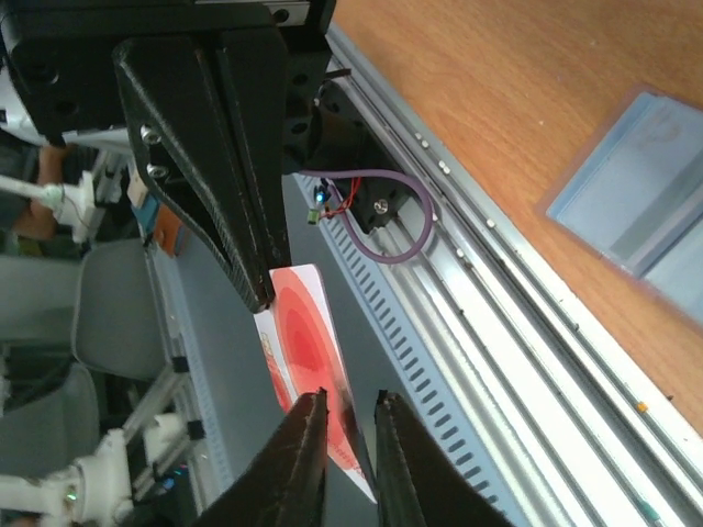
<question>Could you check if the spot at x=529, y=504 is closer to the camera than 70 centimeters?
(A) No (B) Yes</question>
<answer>B</answer>
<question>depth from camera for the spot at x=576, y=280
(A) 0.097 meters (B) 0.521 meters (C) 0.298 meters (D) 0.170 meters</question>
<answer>C</answer>
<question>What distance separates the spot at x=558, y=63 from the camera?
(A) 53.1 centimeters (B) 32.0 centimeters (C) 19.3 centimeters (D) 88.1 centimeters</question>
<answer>B</answer>
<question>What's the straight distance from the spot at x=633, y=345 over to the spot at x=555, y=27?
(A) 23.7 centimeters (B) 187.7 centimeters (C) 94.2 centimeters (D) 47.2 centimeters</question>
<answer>A</answer>
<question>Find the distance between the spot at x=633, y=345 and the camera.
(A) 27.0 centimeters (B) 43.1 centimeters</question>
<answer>A</answer>
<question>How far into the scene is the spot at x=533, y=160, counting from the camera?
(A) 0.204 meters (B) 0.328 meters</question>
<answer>B</answer>
